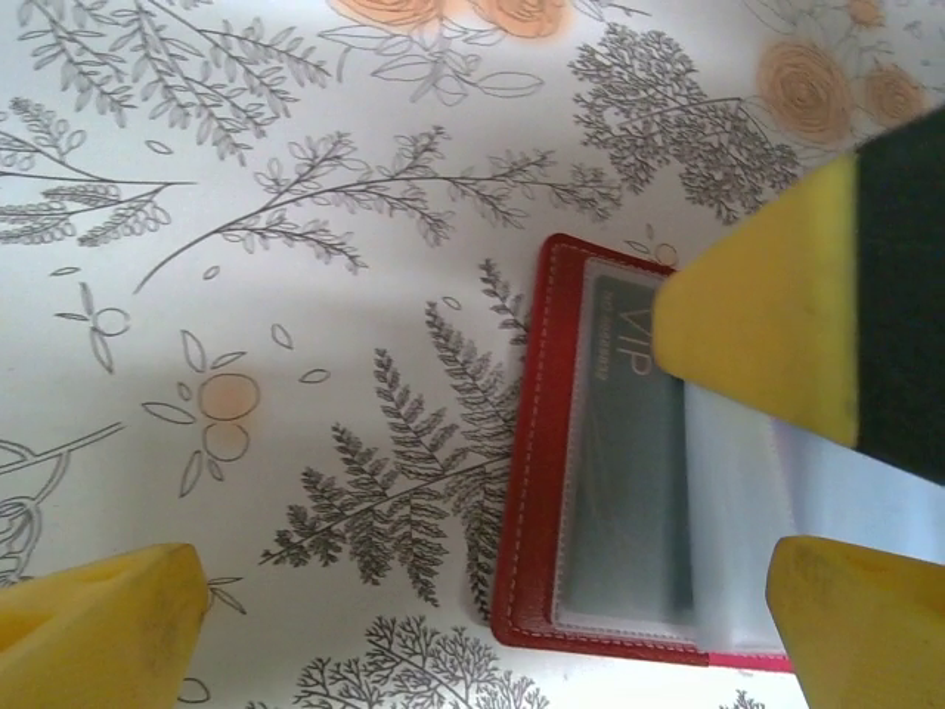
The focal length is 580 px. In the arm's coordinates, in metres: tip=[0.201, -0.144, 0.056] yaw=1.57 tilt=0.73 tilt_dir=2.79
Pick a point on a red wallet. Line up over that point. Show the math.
Red wallet: pixel (523, 598)
Going straight down, the gripper lands at: (431, 543)
Gap right in the picture ≈ 0.020 m
Gap up in the picture ≈ -0.013 m
Picture right, in the arm's axes = (cos(yaw), sin(yaw)) = (cos(1.57), sin(1.57)) = (0.001, 1.000)
Picture up, in the arm's axes = (-sin(yaw), cos(yaw)) = (-1.000, 0.001)
Move = gap right × picture right + gap up × picture up = 0.020 × (0.001, 1.000) + (-0.013) × (-1.000, 0.001) = (0.013, 0.020) m
Goal = tip + move = (0.201, -0.144) + (0.013, 0.020) = (0.214, -0.124) m
Distance to move = √(0.013² + 0.020²) = 0.024 m
Lined up already (within 0.02 m)? 0.024 ≥ 0.02, so no
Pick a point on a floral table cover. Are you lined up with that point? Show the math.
Floral table cover: pixel (281, 210)
Going straight down, the gripper lands at: (431, 543)
Gap right in the picture ≈ -0.039 m
Gap up in the picture ≈ 0.080 m
Picture right, in the arm's axes = (cos(yaw), sin(yaw)) = (cos(1.57), sin(1.57)) = (0.001, 1.000)
Picture up, in the arm's axes = (-sin(yaw), cos(yaw)) = (-1.000, 0.001)
Move = gap right × picture right + gap up × picture up = -0.039 × (0.001, 1.000) + 0.080 × (-1.000, 0.001) = (-0.080, -0.039) m
Goal = tip + move = (0.201, -0.144) + (-0.080, -0.039) = (0.121, -0.183) m
Distance to move = √((-0.080)² + (-0.039)²) = 0.089 m
Lined up (within 0.02 m)? 0.089 ≥ 0.02, so no
